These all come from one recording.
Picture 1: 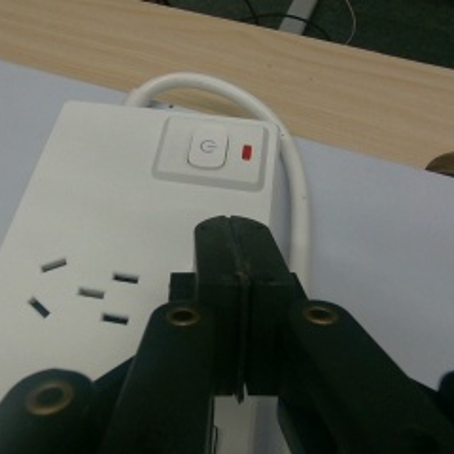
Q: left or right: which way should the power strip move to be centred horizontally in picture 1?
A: right
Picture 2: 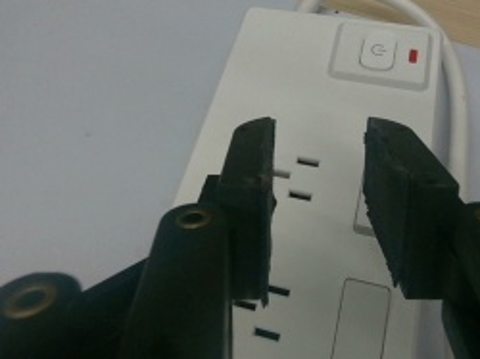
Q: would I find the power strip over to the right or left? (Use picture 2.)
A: right
